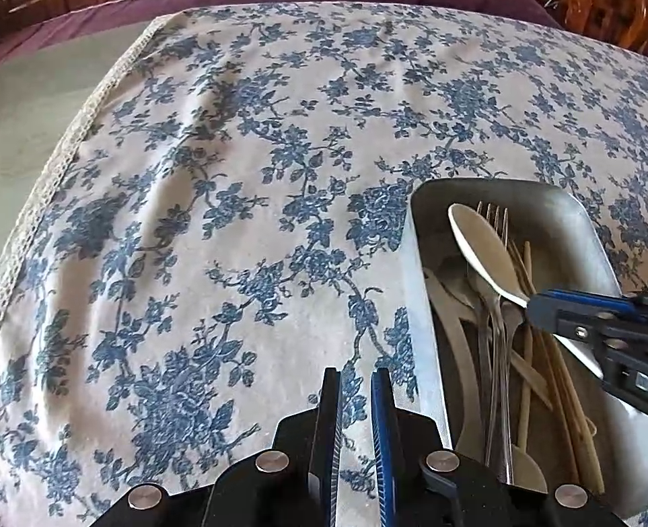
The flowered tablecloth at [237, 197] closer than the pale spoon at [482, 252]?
No
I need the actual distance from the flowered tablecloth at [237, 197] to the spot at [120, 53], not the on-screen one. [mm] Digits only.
384
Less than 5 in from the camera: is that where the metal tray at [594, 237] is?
No
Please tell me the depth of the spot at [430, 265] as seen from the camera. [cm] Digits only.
26.4
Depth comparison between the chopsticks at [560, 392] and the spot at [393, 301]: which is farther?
spot at [393, 301]
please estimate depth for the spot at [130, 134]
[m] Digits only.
0.365
